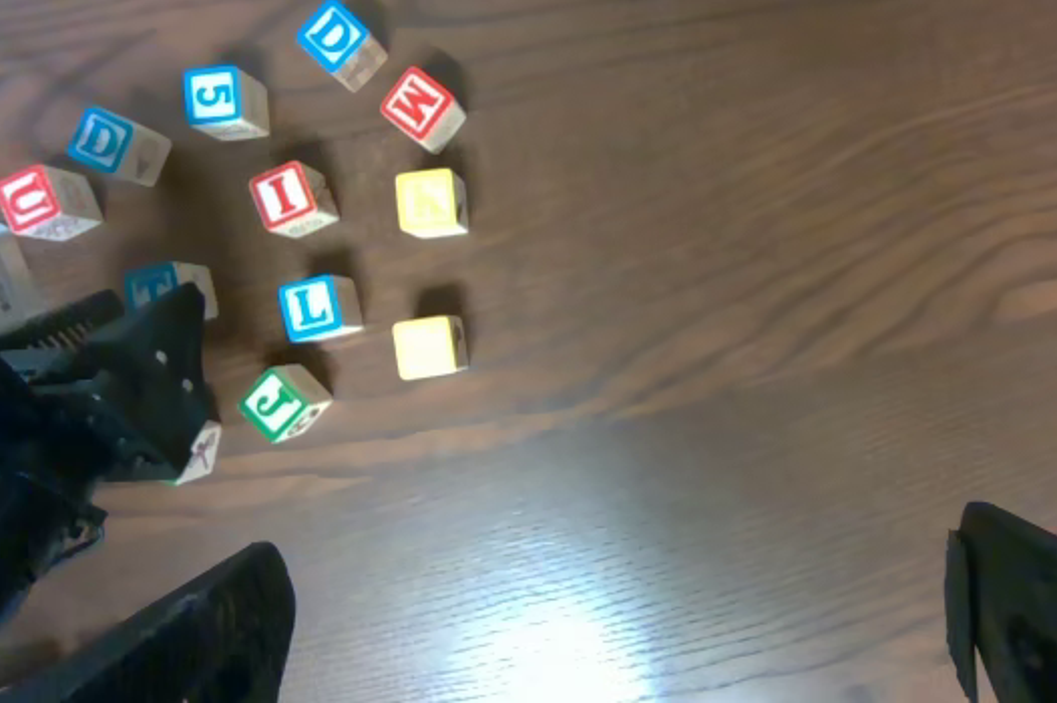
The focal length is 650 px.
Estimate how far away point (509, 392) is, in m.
0.376
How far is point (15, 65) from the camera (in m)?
0.385
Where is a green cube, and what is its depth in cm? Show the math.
Pixel: (288, 400)
Edges: (260, 378), (310, 427)
Size in the image = √((310 - 260)² + (427 - 378)²) = 70 px
Actual size ≈ 3.8 cm
Distance from the camera = focal length · actual size / size in the image = 650 · 3.8 / 70 = 35.3 cm
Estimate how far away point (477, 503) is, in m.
0.377
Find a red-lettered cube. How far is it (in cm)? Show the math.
Pixel: (51, 209)
Edges: (32, 168), (63, 240)
Size in the image = √((63 - 32)² + (240 - 168)²) = 78 px
Actual size ≈ 4.1 cm
Distance from the camera = focal length · actual size / size in the image = 650 · 4.1 / 78 = 34.2 cm
